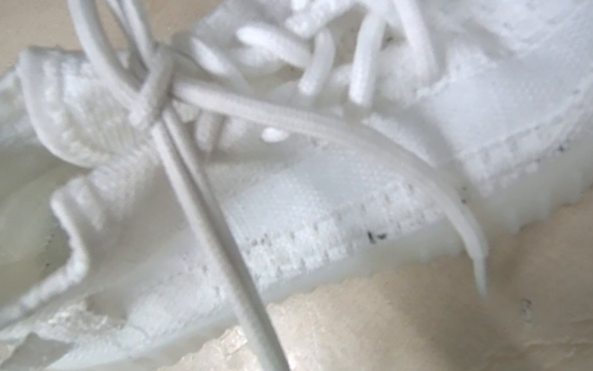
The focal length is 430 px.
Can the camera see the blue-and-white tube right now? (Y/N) N
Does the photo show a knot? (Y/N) Y
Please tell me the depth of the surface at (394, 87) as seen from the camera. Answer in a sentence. From where the picture was taken, the surface at (394, 87) is about 96 mm away.
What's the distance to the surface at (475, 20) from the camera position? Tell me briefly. The scene depth at the surface at (475, 20) is 94 mm.
